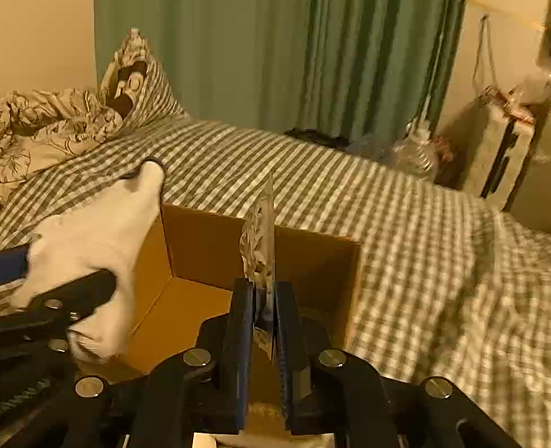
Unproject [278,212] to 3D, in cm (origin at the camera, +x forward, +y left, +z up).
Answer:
(49.7, -0.5, 1.6)

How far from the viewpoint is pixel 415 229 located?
18.77 inches

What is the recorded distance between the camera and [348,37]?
192.2 centimetres

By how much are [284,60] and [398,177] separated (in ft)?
4.916

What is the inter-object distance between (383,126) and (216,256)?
203.3 cm

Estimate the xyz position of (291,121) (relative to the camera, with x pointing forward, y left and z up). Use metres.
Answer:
(2.255, -0.112, 0.685)

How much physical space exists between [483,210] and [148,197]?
0.547 m

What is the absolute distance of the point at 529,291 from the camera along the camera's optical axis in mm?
350

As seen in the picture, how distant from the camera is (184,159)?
23.63 inches

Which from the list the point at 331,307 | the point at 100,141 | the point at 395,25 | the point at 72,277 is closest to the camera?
the point at 72,277

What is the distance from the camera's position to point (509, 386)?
0.909ft

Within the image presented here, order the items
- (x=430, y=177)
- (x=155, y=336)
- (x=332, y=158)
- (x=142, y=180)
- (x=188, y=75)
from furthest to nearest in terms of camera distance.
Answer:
(x=430, y=177), (x=188, y=75), (x=332, y=158), (x=155, y=336), (x=142, y=180)

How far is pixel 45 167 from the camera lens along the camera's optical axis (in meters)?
0.452

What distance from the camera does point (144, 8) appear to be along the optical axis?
0.833 m

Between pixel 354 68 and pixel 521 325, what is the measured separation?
206.0cm

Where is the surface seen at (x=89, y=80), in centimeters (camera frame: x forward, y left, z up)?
(73.2, 47.0, 35.6)

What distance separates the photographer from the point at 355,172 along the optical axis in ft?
1.997

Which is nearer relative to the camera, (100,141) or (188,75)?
(100,141)

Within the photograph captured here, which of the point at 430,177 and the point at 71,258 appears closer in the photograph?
the point at 71,258

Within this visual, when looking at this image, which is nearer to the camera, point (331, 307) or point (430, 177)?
point (331, 307)

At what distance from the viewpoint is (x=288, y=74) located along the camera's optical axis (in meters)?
1.930

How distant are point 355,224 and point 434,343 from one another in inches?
7.93

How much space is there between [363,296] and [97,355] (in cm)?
31.7
